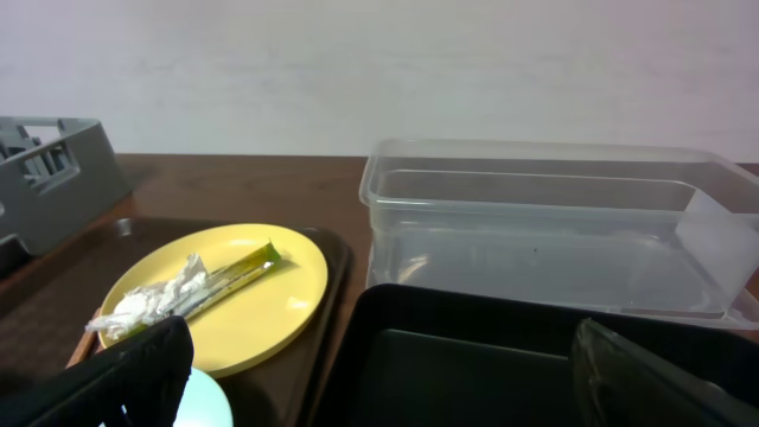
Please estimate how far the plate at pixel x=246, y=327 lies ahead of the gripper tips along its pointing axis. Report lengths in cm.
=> Approximately 17.1 cm.
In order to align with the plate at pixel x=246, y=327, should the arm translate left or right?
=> Left.
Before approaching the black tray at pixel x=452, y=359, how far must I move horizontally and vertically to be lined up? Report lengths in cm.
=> 5.6 cm right, 14.7 cm down.
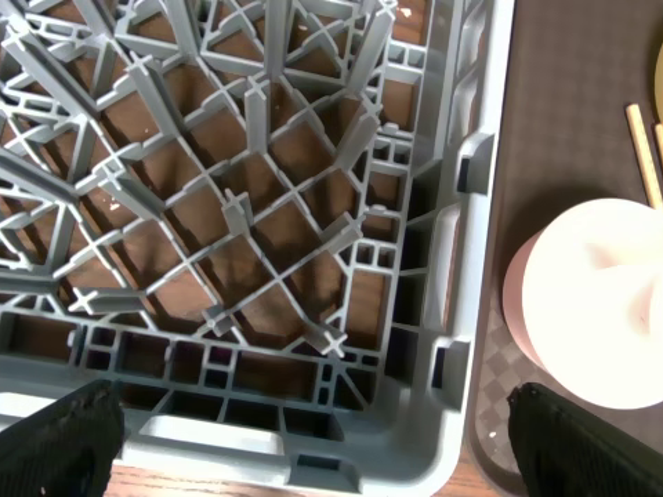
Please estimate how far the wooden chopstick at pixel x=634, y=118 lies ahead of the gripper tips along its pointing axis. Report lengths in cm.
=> Approximately 25.5 cm.
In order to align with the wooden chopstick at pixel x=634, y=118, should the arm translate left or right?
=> Right.
